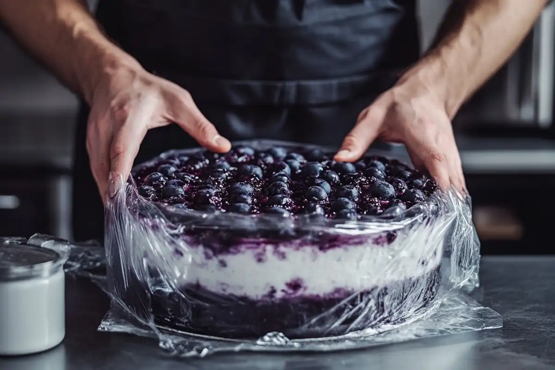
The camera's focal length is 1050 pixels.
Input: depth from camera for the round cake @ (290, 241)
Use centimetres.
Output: Approximately 83.4 centimetres.
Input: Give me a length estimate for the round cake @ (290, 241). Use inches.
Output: Maybe 9.8 inches.
